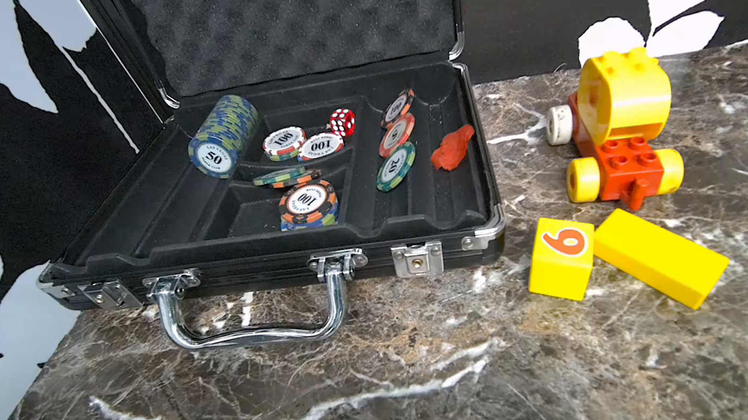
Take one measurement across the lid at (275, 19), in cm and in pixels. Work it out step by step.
Physical size ≈ 29.5 cm
Endpoints: (128, 19), (461, 19)
Size in pixels = 461 - 128 = 333 px
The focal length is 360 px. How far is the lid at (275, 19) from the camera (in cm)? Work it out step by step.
Distance from the camera = focal length * physical size / size in pixels = 360 * 29.5 / 333 = 31.9 cm
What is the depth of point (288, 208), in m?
0.24
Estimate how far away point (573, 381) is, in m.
0.17
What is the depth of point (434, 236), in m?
0.19
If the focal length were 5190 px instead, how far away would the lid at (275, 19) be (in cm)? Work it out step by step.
Distance from the camera = focal length * physical size / size in pixels = 5190 * 29.5 / 333 = 459.8 cm
